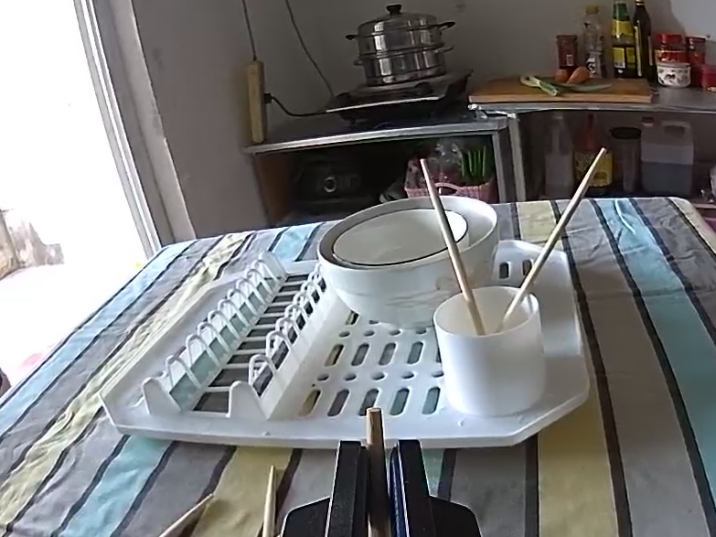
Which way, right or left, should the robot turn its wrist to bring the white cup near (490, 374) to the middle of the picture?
right
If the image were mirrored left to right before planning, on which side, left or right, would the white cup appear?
left
